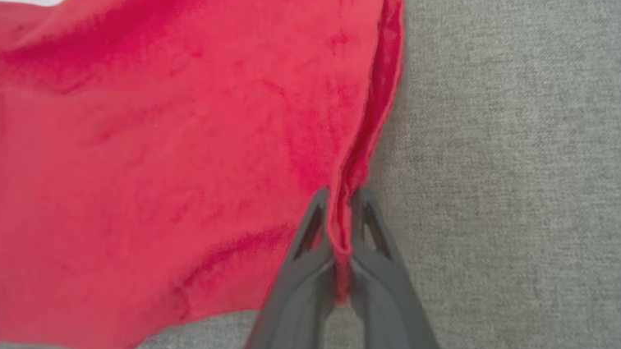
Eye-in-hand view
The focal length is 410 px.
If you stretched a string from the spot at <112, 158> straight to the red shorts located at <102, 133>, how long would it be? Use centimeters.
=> 1.0cm.
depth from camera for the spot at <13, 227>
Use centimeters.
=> 13.4cm.
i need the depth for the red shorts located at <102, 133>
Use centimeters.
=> 13.7cm.
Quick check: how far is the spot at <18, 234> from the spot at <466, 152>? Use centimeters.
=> 13.9cm.
